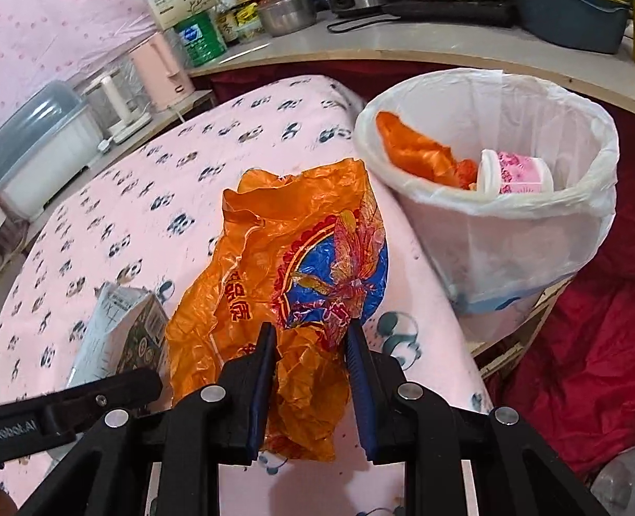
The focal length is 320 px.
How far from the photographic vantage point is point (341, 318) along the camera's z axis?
11.4cm

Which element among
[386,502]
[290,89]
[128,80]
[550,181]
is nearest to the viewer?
[386,502]

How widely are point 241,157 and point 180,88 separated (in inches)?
28.47

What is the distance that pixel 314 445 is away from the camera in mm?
98

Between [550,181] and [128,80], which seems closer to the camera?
[550,181]

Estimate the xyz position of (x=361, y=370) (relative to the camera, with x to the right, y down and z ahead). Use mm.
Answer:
(13, 33, 90)

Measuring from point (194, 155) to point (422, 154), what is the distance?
1.093 feet

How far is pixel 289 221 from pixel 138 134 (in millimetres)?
891

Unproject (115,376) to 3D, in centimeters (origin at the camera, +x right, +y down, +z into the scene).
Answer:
(-9.6, 5.7, 12.5)

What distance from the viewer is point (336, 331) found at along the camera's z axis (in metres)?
0.112

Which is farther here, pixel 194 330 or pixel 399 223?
pixel 399 223

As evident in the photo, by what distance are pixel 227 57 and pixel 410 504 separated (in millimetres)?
1049

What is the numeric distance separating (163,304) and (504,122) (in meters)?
0.419

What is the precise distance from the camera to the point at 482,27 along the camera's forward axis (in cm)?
41.4

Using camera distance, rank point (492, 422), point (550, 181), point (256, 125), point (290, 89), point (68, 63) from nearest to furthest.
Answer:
1. point (492, 422)
2. point (550, 181)
3. point (256, 125)
4. point (290, 89)
5. point (68, 63)

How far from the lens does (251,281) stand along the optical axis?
0.127m

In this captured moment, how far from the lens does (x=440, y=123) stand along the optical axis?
36.1cm

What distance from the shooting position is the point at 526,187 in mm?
287

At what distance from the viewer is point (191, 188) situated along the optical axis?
35.0cm

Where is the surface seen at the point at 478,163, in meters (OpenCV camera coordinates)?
(0.219, -0.128, 0.387)

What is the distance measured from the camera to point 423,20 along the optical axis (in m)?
0.506

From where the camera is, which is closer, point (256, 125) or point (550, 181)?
point (550, 181)

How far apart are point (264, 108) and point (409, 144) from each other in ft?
0.993
